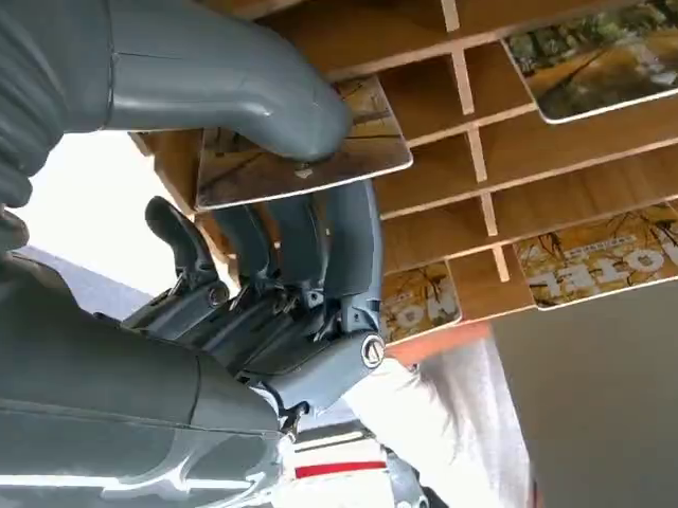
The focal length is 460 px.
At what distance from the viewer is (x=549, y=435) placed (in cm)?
27.3

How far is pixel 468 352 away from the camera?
631mm

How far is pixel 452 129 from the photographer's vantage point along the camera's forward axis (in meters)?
0.142

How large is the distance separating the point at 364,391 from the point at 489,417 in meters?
0.174

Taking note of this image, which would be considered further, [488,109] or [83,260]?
[83,260]

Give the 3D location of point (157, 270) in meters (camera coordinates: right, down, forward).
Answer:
(-0.160, 0.015, 0.404)

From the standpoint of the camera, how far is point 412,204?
162 millimetres

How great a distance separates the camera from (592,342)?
0.969 ft

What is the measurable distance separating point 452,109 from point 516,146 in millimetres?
31

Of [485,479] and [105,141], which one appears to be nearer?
[105,141]

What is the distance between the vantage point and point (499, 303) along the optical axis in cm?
18.9

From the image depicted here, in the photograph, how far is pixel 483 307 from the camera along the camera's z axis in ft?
0.627

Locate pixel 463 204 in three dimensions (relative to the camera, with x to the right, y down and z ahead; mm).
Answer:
(50, -20, 184)

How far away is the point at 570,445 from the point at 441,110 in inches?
8.80

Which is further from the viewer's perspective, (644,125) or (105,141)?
(105,141)

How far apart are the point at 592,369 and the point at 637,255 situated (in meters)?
0.170

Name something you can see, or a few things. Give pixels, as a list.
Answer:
- card (297,182)

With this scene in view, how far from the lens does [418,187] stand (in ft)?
0.541
